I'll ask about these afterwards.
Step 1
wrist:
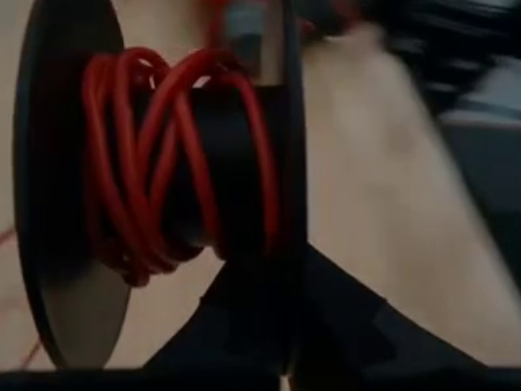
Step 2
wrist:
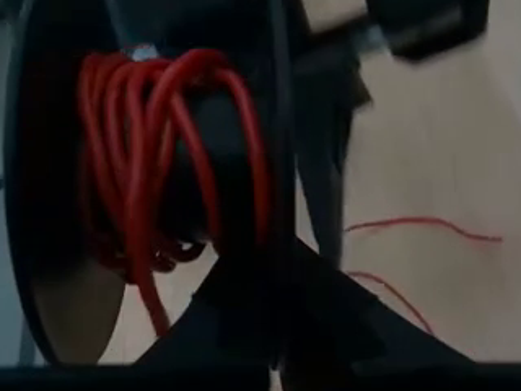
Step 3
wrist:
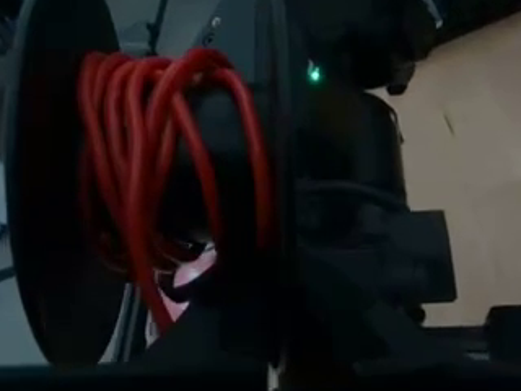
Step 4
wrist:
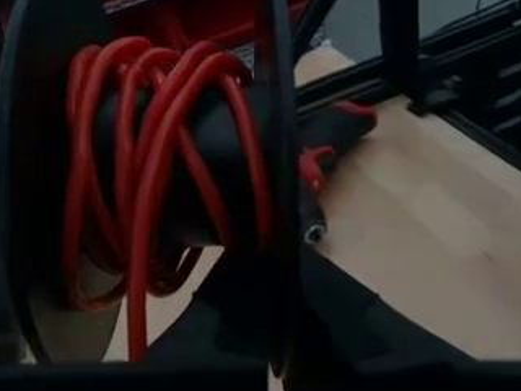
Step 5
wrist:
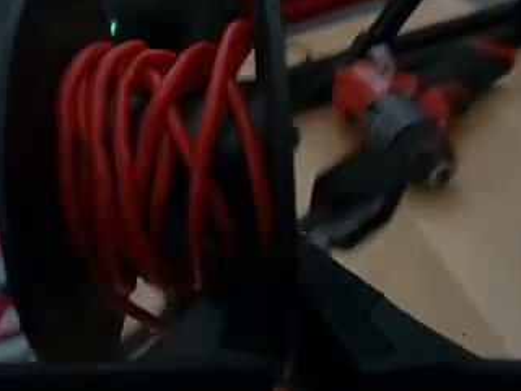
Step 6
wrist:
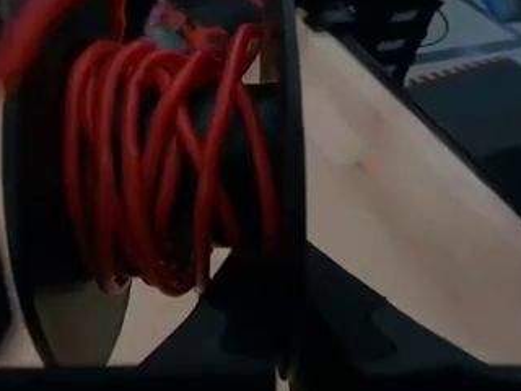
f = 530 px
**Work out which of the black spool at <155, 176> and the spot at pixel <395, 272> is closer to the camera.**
The black spool at <155, 176>.

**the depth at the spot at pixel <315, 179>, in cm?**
Approximately 42.2 centimetres.

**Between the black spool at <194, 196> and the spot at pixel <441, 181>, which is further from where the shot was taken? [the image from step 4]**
The spot at pixel <441, 181>.

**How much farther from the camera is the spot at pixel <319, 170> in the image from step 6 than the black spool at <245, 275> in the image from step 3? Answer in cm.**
34.8 centimetres.

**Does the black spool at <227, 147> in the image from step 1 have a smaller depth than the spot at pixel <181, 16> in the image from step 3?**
Yes.

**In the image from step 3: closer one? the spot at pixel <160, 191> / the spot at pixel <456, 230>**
The spot at pixel <160, 191>.

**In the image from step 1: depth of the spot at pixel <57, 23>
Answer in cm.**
Approximately 10.1 centimetres.

